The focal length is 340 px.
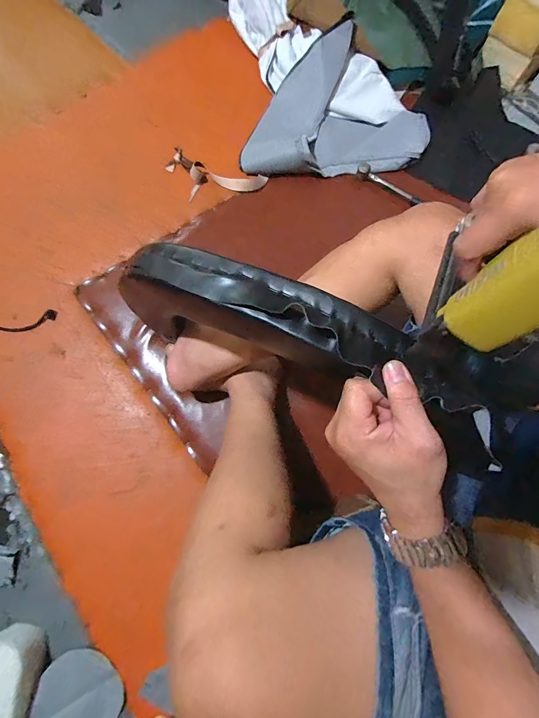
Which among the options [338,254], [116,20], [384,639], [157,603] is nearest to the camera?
[384,639]

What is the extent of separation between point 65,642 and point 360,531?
0.548 metres

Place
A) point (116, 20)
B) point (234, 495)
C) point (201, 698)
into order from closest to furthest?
1. point (201, 698)
2. point (234, 495)
3. point (116, 20)

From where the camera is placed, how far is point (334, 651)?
301 mm

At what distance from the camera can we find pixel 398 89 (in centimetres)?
82.5

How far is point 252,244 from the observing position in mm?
754

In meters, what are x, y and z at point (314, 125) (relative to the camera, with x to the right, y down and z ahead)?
(0.108, -0.569, 0.782)

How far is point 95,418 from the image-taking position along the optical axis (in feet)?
2.124

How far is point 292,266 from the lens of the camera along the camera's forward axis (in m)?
0.771

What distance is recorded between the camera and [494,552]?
35.2cm

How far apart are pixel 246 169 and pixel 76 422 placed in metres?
0.654

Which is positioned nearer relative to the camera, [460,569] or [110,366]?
[460,569]

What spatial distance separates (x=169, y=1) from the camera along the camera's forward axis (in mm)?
867

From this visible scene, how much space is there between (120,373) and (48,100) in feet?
2.321

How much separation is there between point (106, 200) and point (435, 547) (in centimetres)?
84.3

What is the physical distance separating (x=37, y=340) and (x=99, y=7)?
3.076ft

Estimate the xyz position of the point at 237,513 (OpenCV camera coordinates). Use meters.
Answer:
(-0.035, 0.157, 0.377)

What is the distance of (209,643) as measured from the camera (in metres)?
0.287

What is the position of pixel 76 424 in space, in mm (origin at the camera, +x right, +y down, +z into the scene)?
(-364, 118, 643)

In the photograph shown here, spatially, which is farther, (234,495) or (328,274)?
(328,274)

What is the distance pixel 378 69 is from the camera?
776mm

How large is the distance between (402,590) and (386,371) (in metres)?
0.204

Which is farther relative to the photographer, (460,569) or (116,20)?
(116,20)
